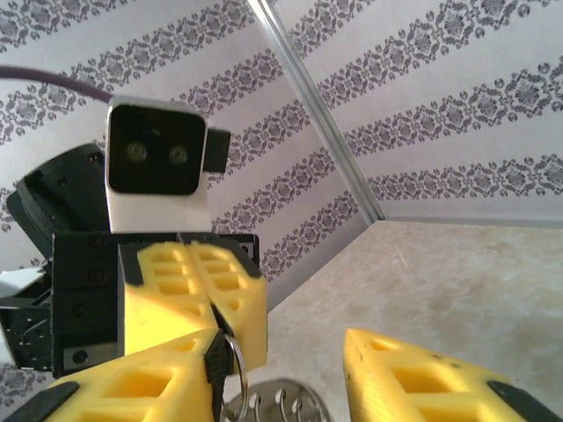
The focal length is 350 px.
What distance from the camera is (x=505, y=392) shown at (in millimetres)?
60

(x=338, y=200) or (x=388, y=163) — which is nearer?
(x=388, y=163)

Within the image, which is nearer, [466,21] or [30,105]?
[466,21]

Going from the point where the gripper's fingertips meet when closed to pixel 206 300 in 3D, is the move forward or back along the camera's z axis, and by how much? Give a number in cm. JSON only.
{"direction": "forward", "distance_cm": 2.0}

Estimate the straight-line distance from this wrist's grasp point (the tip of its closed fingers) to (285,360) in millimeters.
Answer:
551

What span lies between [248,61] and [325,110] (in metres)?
0.220

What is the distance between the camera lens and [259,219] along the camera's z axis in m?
0.829

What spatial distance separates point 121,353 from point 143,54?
2.452 feet

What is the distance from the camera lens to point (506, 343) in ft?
1.320

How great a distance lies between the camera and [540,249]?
50.3 centimetres

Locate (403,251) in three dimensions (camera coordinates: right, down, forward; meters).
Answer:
(0.249, 0.074, 0.707)

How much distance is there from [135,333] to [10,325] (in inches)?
7.30

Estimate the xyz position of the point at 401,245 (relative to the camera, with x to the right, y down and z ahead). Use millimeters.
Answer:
(252, 65, 726)

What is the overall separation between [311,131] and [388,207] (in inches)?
10.94

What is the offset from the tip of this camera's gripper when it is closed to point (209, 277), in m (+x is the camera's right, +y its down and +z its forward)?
(-0.027, -0.012, 0.035)

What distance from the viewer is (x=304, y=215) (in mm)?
878

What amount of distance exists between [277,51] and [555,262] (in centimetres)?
69.9

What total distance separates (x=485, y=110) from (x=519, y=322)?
0.328 metres

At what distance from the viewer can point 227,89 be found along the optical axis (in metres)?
0.789

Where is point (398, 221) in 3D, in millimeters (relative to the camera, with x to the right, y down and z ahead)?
(280, 18, 831)

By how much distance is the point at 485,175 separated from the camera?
24.28 inches

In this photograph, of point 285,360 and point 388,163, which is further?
point 388,163

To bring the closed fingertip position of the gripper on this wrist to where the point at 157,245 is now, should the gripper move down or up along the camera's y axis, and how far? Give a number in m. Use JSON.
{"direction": "up", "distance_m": 0.022}

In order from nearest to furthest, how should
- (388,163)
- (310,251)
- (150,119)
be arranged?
(150,119) → (388,163) → (310,251)

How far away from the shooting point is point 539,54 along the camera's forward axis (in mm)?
449

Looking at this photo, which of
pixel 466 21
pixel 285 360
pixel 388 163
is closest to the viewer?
pixel 466 21

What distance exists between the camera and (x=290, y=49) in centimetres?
82.7
